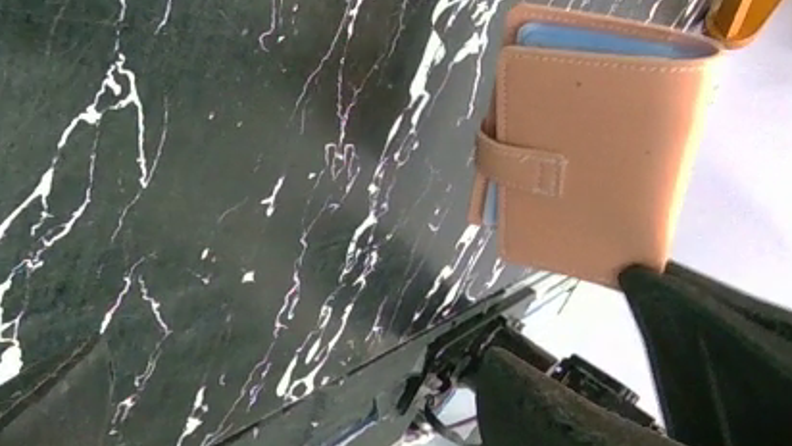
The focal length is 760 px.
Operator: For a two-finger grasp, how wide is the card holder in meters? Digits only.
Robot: 0.078
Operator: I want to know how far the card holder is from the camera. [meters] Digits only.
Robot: 0.272
